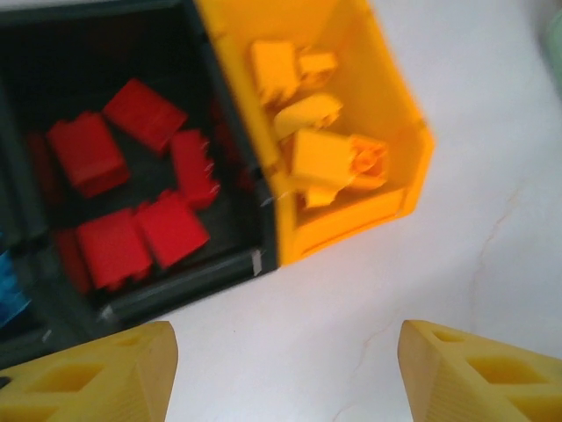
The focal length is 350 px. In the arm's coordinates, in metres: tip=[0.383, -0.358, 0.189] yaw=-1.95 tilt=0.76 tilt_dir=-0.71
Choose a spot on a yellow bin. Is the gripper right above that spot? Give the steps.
Yellow bin: pixel (400, 133)
Going straight down, the gripper lands at: (218, 316)
Error right in the picture: about 0.118 m
Error up in the picture: about 0.127 m
Picture right, in the arm's axes = (cos(yaw), sin(yaw)) = (cos(-1.95), sin(-1.95)) = (-0.370, -0.929)
Picture up, in the arm's axes = (-sin(yaw), cos(yaw)) = (0.929, -0.370)
Move = error right * picture right + error up * picture up = 0.118 * (-0.370, -0.929) + 0.127 * (0.929, -0.370) = (0.074, -0.157) m
New position = tip + move = (0.383, -0.358) + (0.074, -0.157) = (0.457, -0.515) m
Length of the move = sqrt(0.074^2 + (-0.157)^2) = 0.174 m
Lined up (within 0.02 m)? 0.174 >= 0.02, so no
